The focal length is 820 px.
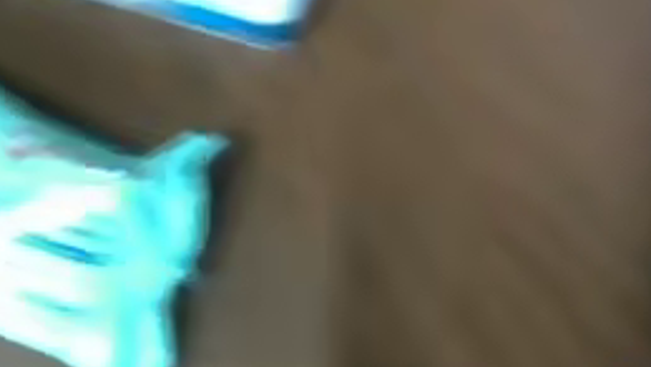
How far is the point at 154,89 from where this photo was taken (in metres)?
0.286

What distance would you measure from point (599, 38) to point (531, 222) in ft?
0.244

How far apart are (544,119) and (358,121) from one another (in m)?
0.064

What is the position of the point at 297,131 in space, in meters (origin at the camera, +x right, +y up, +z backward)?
(-0.011, 0.018, -0.289)

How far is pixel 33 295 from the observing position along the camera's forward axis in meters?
0.239

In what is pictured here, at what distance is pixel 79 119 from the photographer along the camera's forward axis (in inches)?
11.00

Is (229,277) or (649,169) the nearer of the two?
(229,277)

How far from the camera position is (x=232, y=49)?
0.966ft

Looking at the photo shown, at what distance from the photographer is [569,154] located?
299 millimetres

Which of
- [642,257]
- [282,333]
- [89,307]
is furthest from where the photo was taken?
[642,257]

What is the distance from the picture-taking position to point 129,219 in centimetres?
24.2

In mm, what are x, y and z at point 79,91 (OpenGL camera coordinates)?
(-88, 33, -282)

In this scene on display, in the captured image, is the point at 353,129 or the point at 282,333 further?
the point at 353,129

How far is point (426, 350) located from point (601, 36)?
0.131m

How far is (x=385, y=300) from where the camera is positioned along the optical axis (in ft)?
0.904

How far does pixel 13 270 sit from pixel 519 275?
16.3 cm

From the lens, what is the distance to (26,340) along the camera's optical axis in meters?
0.242

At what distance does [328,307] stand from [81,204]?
3.43 inches

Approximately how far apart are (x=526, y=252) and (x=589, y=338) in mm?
32

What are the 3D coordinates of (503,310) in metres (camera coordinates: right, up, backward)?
(0.055, -0.041, -0.280)

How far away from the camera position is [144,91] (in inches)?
11.24

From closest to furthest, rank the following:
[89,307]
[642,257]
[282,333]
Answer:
[89,307] < [282,333] < [642,257]

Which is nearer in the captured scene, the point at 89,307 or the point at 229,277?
the point at 89,307
